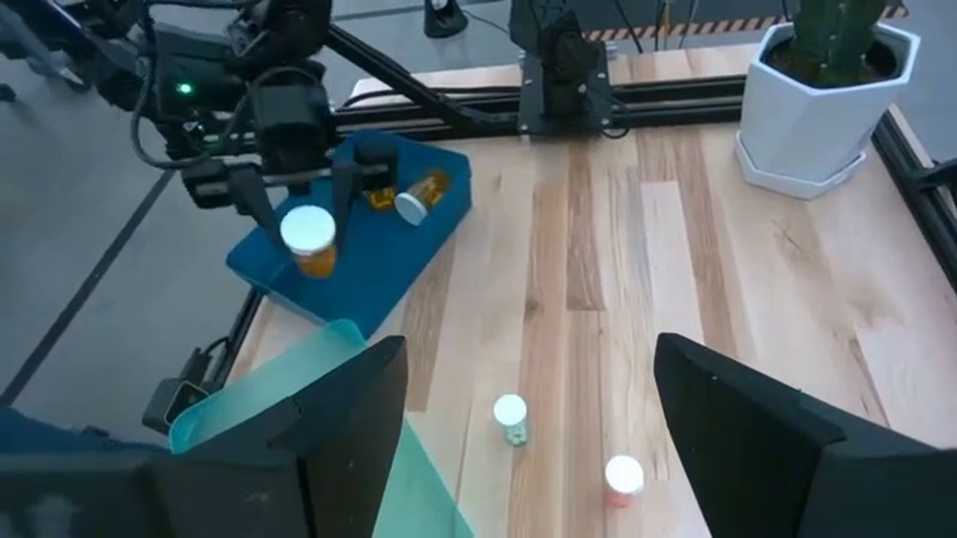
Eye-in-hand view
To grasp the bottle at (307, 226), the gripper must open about 4 centimeters.
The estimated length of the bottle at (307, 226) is 7 centimeters.
